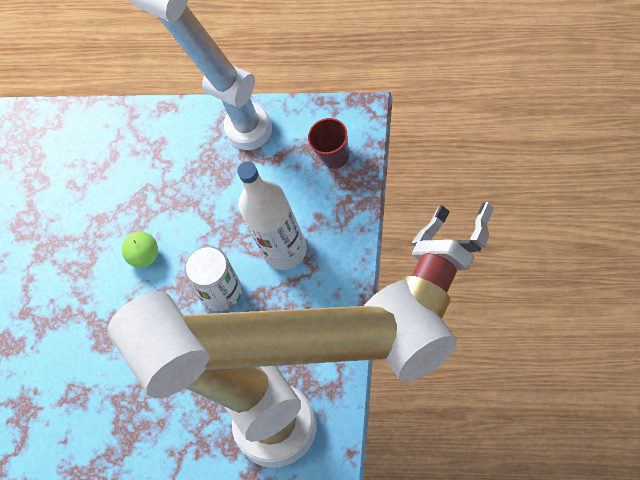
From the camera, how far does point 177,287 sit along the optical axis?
3376 millimetres

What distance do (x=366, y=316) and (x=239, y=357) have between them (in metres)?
0.202

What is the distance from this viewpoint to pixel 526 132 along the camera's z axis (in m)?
4.222

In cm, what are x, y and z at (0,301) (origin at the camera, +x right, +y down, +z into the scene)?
(-54.4, 10.5, 342.5)

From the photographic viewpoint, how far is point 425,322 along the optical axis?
288.6 cm

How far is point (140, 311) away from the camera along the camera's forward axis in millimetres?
2760

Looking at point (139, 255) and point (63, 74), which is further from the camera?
point (63, 74)

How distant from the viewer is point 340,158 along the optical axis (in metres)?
3.379

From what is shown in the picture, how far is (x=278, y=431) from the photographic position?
310.9cm

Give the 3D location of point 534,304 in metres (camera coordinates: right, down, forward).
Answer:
(0.433, 0.130, 4.060)

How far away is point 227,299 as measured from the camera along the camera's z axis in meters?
3.307

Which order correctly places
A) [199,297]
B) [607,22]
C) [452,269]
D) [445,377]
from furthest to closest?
[607,22]
[445,377]
[199,297]
[452,269]

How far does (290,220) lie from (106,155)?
1.430ft

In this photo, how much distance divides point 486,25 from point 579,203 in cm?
47.5

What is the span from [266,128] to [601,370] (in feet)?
3.138

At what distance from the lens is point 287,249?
329.1 centimetres

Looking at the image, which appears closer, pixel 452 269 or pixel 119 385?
pixel 452 269
